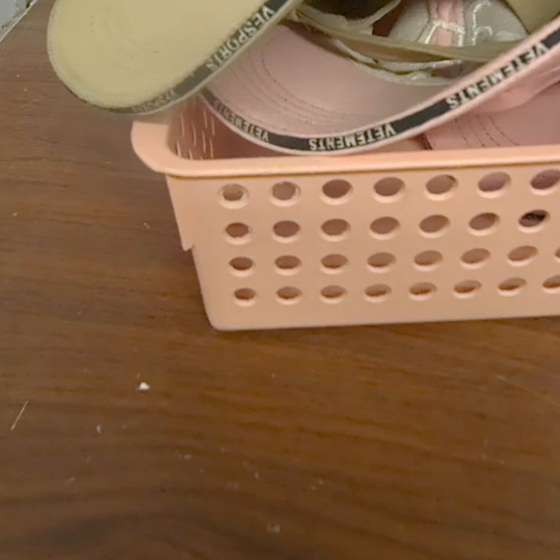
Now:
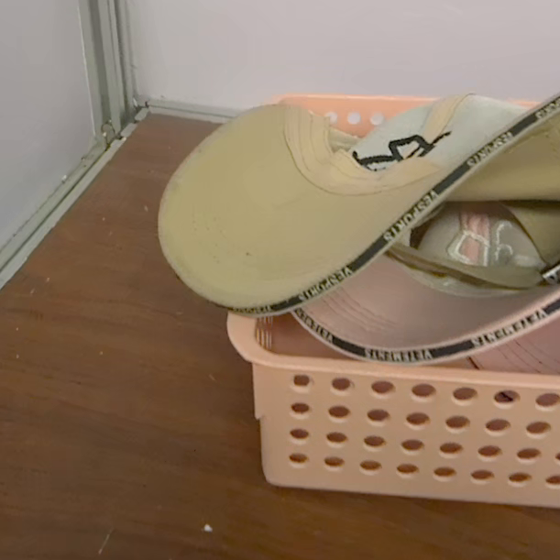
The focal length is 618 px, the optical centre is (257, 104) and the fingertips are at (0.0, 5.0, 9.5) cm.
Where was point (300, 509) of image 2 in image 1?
[253, 352]
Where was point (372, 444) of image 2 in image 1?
[332, 266]
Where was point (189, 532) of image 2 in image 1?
[121, 393]
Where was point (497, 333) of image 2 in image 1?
[479, 84]
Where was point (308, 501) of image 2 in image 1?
[263, 343]
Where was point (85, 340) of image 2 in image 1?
out of view
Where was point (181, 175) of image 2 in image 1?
out of view
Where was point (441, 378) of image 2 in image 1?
[409, 164]
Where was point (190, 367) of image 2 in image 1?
[120, 218]
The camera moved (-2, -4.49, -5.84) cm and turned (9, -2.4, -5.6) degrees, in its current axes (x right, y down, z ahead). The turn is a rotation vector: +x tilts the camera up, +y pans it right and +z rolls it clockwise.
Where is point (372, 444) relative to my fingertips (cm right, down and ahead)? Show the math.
Same point in image 1: (332, 266)
Lens distortion: small, but non-square pixels can throw off triangulation
Estimated depth ≈ 24.8 cm
Right of the camera ≈ 4.6 cm
Down from the camera ≈ 12.7 cm
From the fingertips = (right, down, depth) − fingertips = (4.6, 12.7, 24.8) − (0.0, 5.0, 9.5) = (4.6, 7.7, 15.3) cm
Between the fingers? no
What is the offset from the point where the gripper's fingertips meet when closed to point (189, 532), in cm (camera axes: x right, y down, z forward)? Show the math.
Same point in image 1: (121, 393)
Lens distortion: small
Without the rotation = (121, 393) rotated by (-9, 2.4, 5.6) degrees = (102, 503)
Shift in x = 102 − 189 = -87 px
Pixels from centre = 102 − 257 = -155 px
Depth = (focal length × move right − pixels from centre × move ahead) / shift = (618 × (-2) − (-155) × (-5.84)) / (-87) = (-1236 − 905.2) / (-87) = -2141.2 / (-87) = 24.6 cm
Right of the camera ≈ -2.7 cm
Down from the camera ≈ 15.8 cm
From the fingertips = (right, down, depth) − fingertips = (-2.7, 15.8, 24.6) − (0.0, 5.0, 9.5) = (-2.7, 10.8, 15.1) cm
Between the fingers? no
